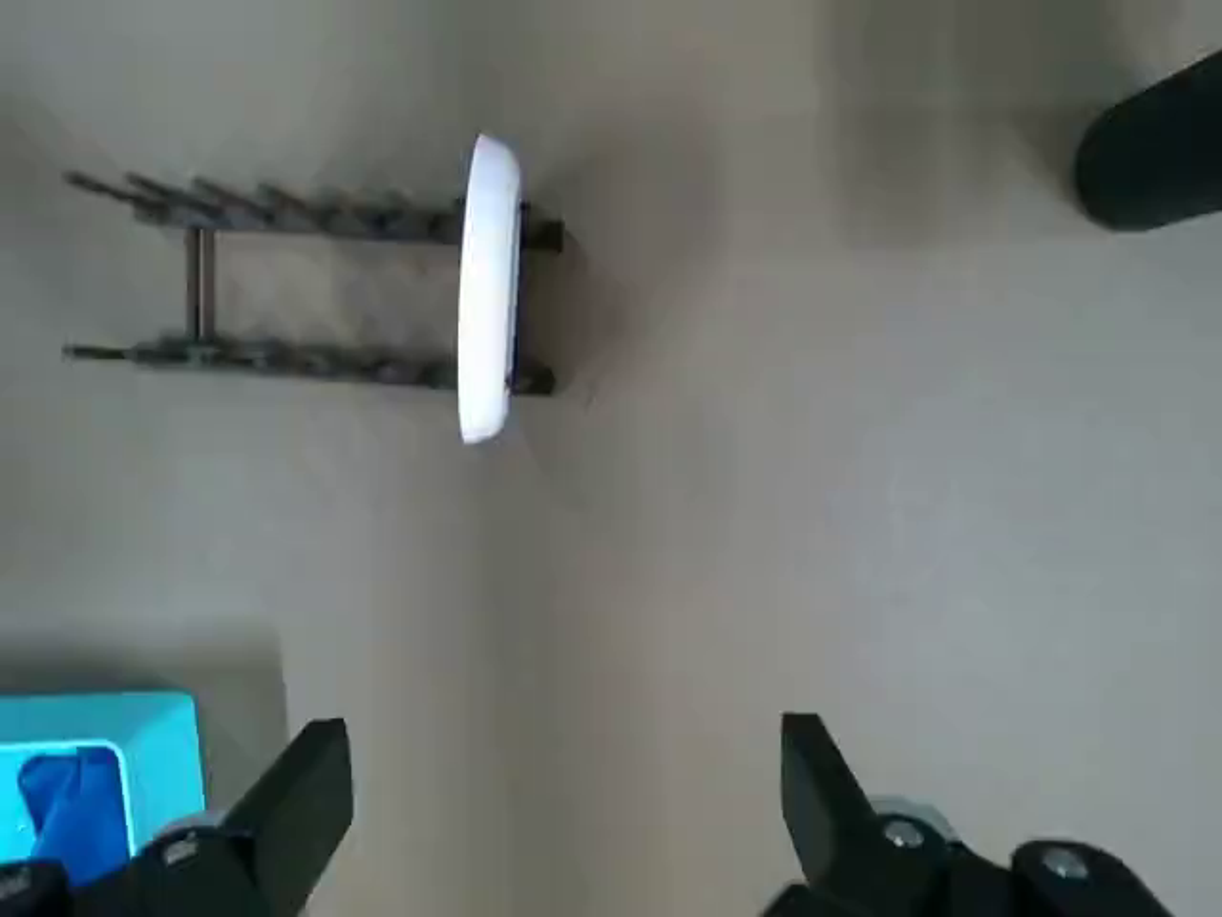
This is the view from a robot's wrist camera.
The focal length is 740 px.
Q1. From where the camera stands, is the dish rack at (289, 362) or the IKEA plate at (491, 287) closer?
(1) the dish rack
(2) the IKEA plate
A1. 2

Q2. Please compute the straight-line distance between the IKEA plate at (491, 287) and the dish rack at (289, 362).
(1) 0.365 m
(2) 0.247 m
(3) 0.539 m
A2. 2

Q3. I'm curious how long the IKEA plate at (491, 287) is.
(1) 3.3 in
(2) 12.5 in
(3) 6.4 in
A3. 3

